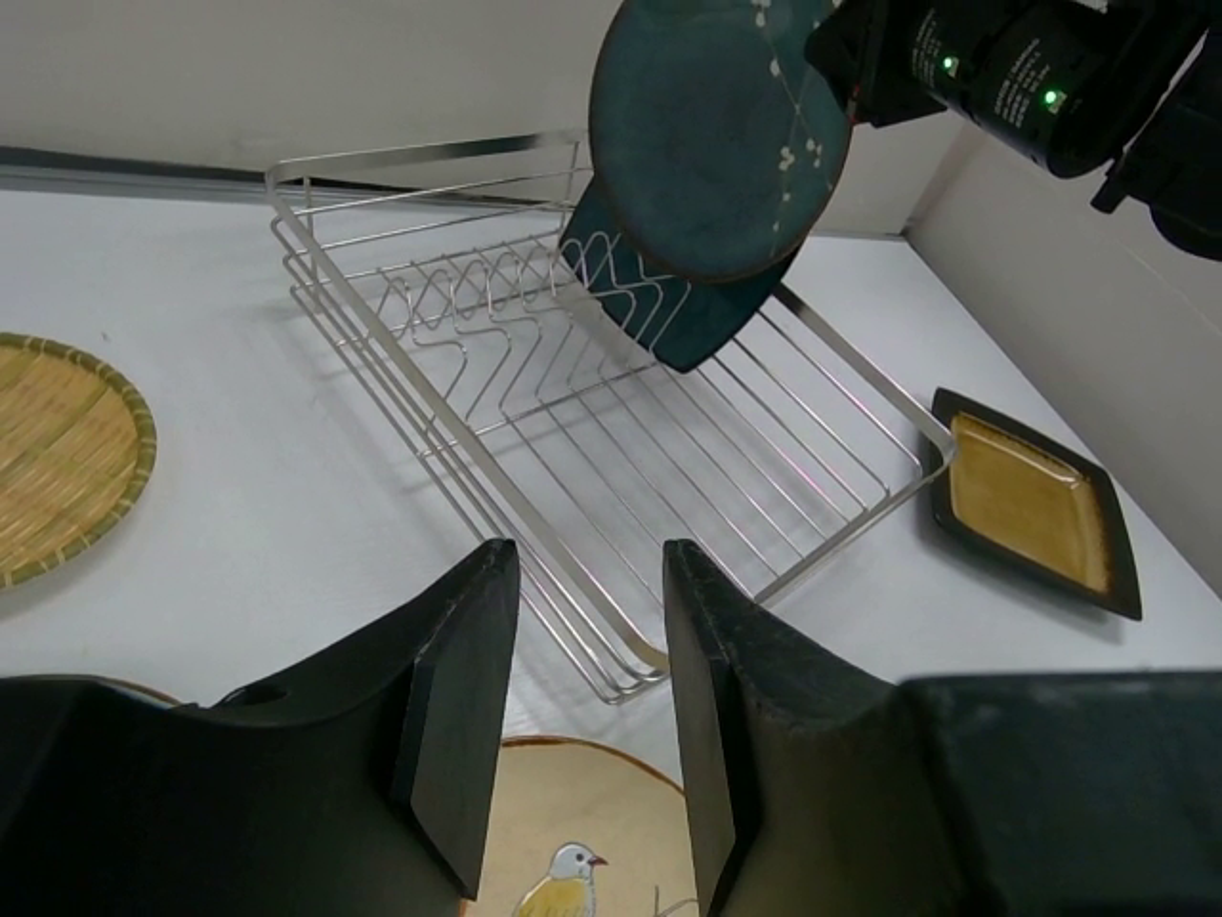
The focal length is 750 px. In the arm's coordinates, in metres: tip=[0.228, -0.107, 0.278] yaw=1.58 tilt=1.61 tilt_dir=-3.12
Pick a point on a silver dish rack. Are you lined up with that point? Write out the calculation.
Silver dish rack: at (562, 444)
Where the gripper would land if it went straight down: (425, 876)
Offset right in the image ≈ 0.053 m
Offset up in the image ≈ 0.288 m
Image right, in the arm's axes = (cos(yaw), sin(yaw)) = (cos(1.58), sin(1.58)) = (-0.009, 1.000)
Image up, in the arm's axes = (-sin(yaw), cos(yaw)) = (-1.000, -0.009)
Move = offset right × image right + offset up × image up = 0.053 × (-0.009, 1.000) + 0.288 × (-1.000, -0.009) = (-0.288, 0.050) m
Goal = tip + move = (0.228, -0.107) + (-0.288, 0.050) = (-0.060, -0.057) m
Length of the move = √((-0.288)² + 0.050²) = 0.292 m
Lined up (within 0.02 m)? 0.292 ≥ 0.02, so no
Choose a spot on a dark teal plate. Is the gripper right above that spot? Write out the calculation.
Dark teal plate: at (718, 134)
Where the gripper would land if it went straight down: (425, 876)
Offset right in the image ≈ 0.097 m
Offset up in the image ≈ 0.384 m
Image right, in the arm's axes = (cos(yaw), sin(yaw)) = (cos(1.58), sin(1.58)) = (-0.009, 1.000)
Image up, in the arm's axes = (-sin(yaw), cos(yaw)) = (-1.000, -0.009)
Move = offset right × image right + offset up × image up = 0.097 × (-0.009, 1.000) + 0.384 × (-1.000, -0.009) = (-0.385, 0.094) m
Goal = tip + move = (0.228, -0.107) + (-0.385, 0.094) = (-0.157, -0.013) m
Length of the move = √((-0.385)² + 0.094²) = 0.396 m
Lined up (within 0.02 m)? 0.396 ≥ 0.02, so no
